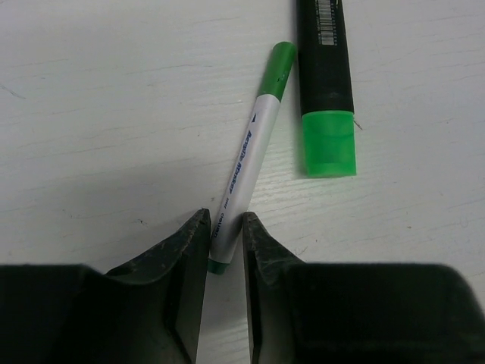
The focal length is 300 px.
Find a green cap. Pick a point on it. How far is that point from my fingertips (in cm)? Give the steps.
Where the fingertips would meet: pixel (226, 218), depth ≈ 14.9 cm
Green cap: pixel (327, 129), depth ≈ 14.6 cm
Forward = object depth - fingertip depth = 14.6 - 14.9 = -0.3 cm
Right of the fingertips ≈ 5.0 cm
Down from the fingertips ≈ -4.4 cm
Total distance = sqrt(forward^2 + right^2 + down^2) = sqrt((-0.3)^2 + 5.0^2 + (-4.4)^2) = 6.7 cm
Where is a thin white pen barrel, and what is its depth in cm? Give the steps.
Position in the image: (243, 178)
Edge pixels: (216, 261), (270, 95)
Span in pixels = sqrt((270 - 216)^2 + (261 - 95)^2) = 175 px
Real span ≈ 8.8 cm
Depth = focal length * real span / span in pixels = 300 * 8.8 / 175 = 15.1 cm
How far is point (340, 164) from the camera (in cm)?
14.6
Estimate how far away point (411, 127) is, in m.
0.169
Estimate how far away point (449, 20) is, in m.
0.175
